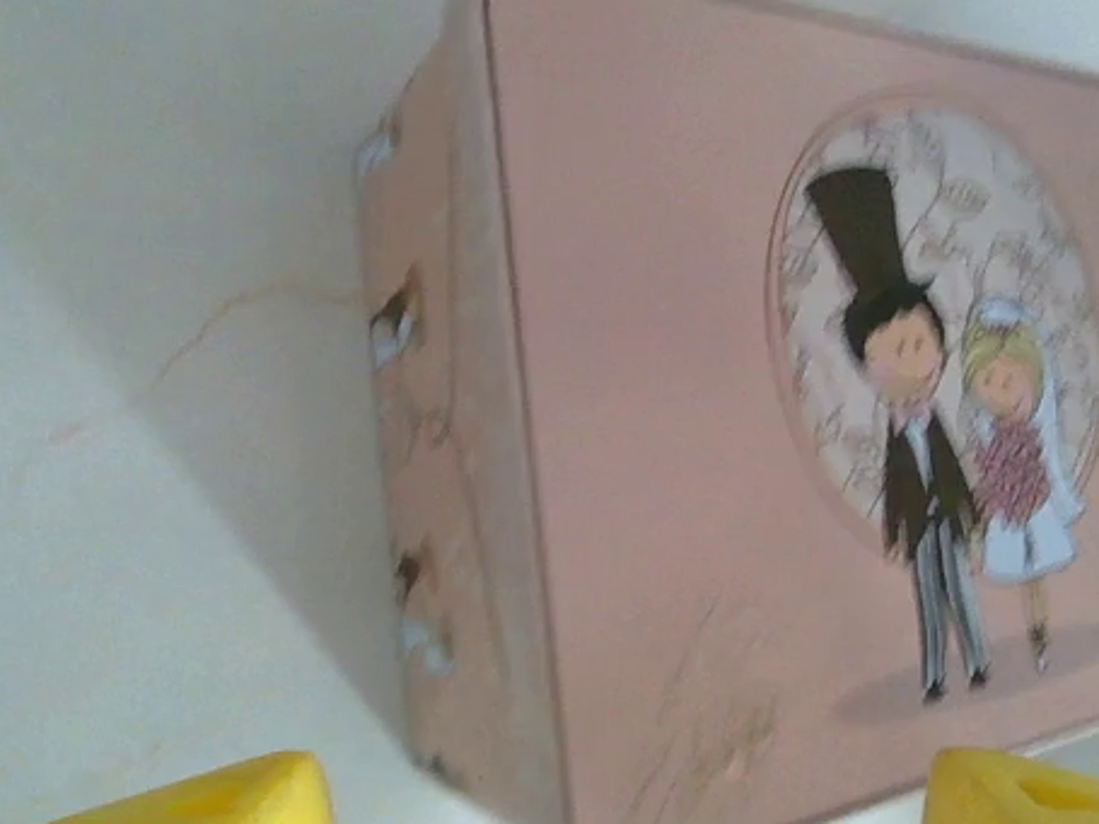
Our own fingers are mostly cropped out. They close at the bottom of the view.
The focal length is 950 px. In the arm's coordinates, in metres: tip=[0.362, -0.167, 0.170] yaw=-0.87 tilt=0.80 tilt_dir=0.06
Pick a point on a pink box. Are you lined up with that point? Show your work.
Pink box: at (815, 465)
Spot straight below the gripper: (283, 691)
Gap right in the picture ≈ 0.089 m
Gap up in the picture ≈ 0.048 m
Picture right, in the arm's axes = (cos(yaw), sin(yaw)) = (cos(-0.87), sin(-0.87)) = (0.645, -0.764)
Picture up, in the arm's axes = (-sin(yaw), cos(yaw)) = (0.764, 0.645)
Move = gap right × picture right + gap up × picture up = 0.089 × (0.645, -0.764) + 0.048 × (0.764, 0.645) = (0.094, -0.037) m
Goal = tip + move = (0.362, -0.167) + (0.094, -0.037) = (0.456, -0.204) m
Distance to move = √(0.094² + (-0.037)²) = 0.101 m
Lined up (within 0.02 m)? 0.101 ≥ 0.02, so no
